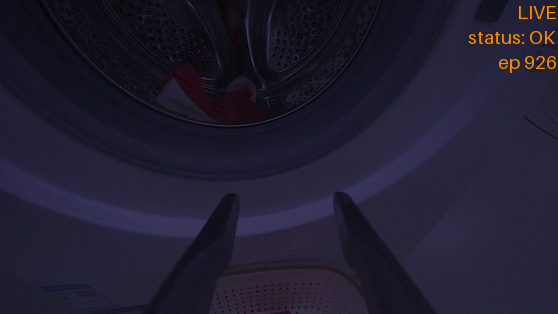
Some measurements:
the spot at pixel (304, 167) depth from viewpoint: 236 millimetres
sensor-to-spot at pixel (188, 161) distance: 218 millimetres
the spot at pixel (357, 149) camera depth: 226 millimetres
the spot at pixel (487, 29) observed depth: 168 millimetres
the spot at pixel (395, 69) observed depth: 183 millimetres
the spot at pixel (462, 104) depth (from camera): 202 millimetres
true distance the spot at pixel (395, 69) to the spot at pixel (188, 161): 186 millimetres
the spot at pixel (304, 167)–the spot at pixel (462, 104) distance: 146 millimetres
